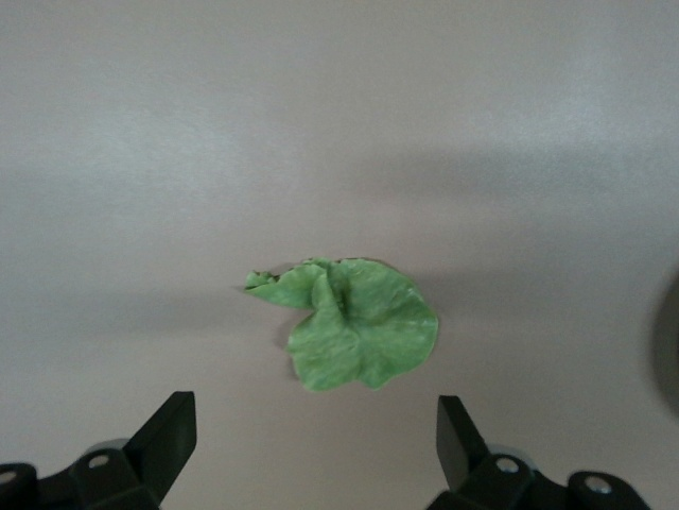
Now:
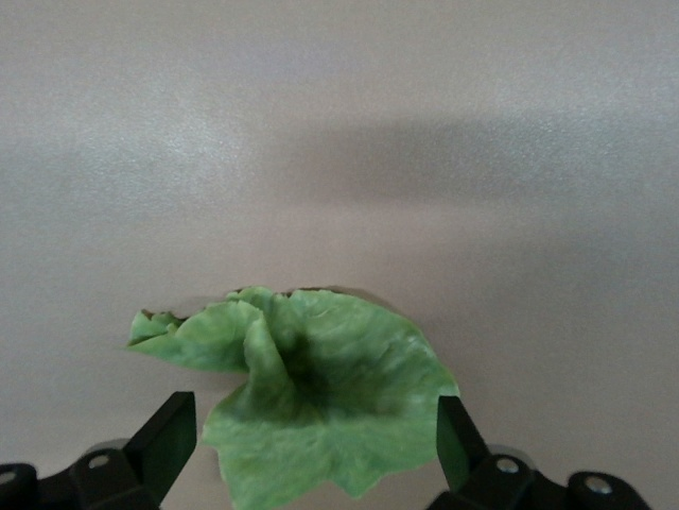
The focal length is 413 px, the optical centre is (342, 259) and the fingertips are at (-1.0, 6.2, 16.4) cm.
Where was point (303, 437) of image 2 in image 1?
[346, 344]
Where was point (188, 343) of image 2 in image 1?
[279, 290]
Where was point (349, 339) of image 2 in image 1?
[374, 287]
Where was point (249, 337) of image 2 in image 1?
[316, 285]
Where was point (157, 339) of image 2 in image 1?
[261, 287]
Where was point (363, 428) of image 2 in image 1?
[381, 340]
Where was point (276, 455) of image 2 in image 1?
[330, 355]
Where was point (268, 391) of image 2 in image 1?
[326, 317]
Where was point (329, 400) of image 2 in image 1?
[361, 322]
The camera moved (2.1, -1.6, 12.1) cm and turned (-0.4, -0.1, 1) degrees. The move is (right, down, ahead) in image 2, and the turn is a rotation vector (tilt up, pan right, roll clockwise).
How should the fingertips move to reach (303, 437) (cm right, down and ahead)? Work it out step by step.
Match in image 1: (346, 344)
Lens distortion: small
With the camera's turn undone = (346, 344) rotated by (0.4, 0.1, -1) degrees = (348, 341)
Parallax in y = 341 - 437 = -96 px
Pixels from centre = 341 - 259 = 82 px
Depth = (focal length × move down - pixels from centre × move ahead) / parallax = (413 × (-1.6) - 82 × 12.1) / (-96) = (-660.8 - 992.2) / (-96) = -1653 / (-96) = 17.2 cm
Right of the camera = (x - centre x) × depth / focal length = (303 - 342) × 17.2 / 413 = -1.6 cm
Down from the camera = (y - centre y) × depth / focal length = (437 - 259) × 17.2 / 413 = 7.4 cm
From the fingertips = (right, down, depth) - fingertips = (-1.6, 7.4, 17.2) - (-1.0, 6.2, 16.4) = (-0.6, 1.2, 0.8) cm
Between the fingers? maybe
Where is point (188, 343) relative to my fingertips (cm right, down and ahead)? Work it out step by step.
Match in image 1: (279, 290)
Lens distortion: small
With the camera's turn undone = (279, 290) rotated by (0.4, 0.1, -1) degrees = (280, 288)
Parallax in x = 280 - 188 = 92 px
Pixels from centre = 280 - 342 = -62 px
Depth = (focal length × move right - pixels from centre × move ahead) / parallax = (413 × 2.1 - (-62) × 12.1) / 92 = (867.3 - (-750.2)) / 92 = 1617.5 / 92 = 17.6 cm
Right of the camera = (x - centre x) × depth / focal length = (188 - 342) × 17.6 / 413 = -6.6 cm
Down from the camera = (y - centre y) × depth / focal length = (343 - 259) × 17.6 / 413 = 3.6 cm
From the fingertips = (right, down, depth) - fingertips = (-6.6, 3.6, 17.6) - (-1.0, 6.2, 16.4) = (-5.6, -2.6, 1.2) cm
Between the fingers? no
